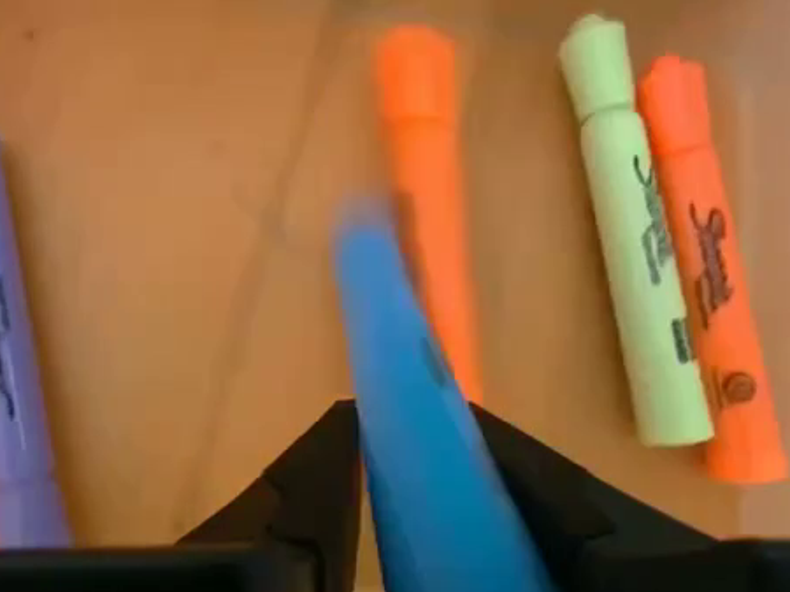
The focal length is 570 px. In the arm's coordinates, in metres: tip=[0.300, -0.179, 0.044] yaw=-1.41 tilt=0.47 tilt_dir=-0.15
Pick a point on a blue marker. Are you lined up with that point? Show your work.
Blue marker: at (430, 475)
Spot straight below the gripper: (399, 420)
Offset right in the image ≈ -0.004 m
Offset up in the image ≈ -0.004 m
Image right, in the arm's axes = (cos(yaw), sin(yaw)) = (cos(-1.41), sin(-1.41)) = (0.160, -0.987)
Image up, in the arm's axes = (-sin(yaw), cos(yaw)) = (0.987, 0.160)
Move = offset right * image right + offset up * image up = -0.004 * (0.160, -0.987) + (-0.004) * (0.987, 0.160) = (-0.005, 0.003) m
Goal = tip + move = (0.300, -0.179) + (-0.005, 0.003) = (0.295, -0.176) m
Distance to move = sqrt((-0.005)^2 + 0.003^2) = 0.006 m
Lined up (within 0.02 m)? 0.006 < 0.02, so yes
